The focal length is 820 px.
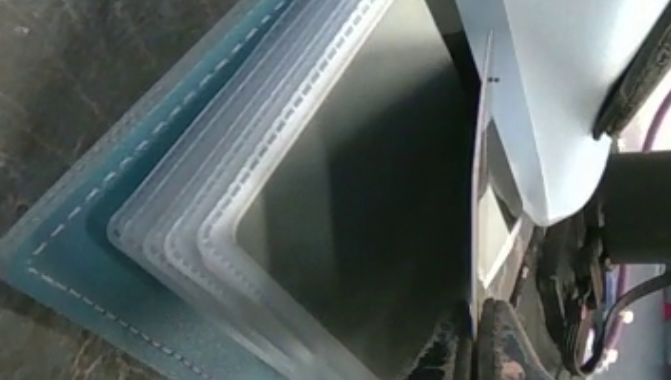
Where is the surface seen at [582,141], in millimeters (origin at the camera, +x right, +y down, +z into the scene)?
(49, -10, 156)

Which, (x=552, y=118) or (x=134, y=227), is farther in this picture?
(x=552, y=118)

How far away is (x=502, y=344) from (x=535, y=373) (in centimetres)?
1.2

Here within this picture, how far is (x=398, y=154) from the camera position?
135mm

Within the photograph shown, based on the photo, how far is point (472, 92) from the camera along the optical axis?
15.3 centimetres

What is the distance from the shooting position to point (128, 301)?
12.8 cm

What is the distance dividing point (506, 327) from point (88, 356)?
0.209 ft

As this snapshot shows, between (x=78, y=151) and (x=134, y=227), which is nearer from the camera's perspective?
(x=134, y=227)

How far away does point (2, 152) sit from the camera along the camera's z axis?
12.1 centimetres

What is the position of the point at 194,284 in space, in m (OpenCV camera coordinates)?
(-0.017, 0.012, 0.105)

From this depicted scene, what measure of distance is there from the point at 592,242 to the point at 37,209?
0.340m

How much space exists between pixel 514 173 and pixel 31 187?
88 millimetres

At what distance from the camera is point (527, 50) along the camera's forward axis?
0.462ft

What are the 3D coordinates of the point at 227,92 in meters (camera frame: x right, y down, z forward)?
(-0.014, -0.013, 0.116)

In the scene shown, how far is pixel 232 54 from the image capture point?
119 mm

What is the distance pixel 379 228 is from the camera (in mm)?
134

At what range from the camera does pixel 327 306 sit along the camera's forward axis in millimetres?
126

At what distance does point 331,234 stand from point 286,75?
25mm

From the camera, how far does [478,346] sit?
0.115m
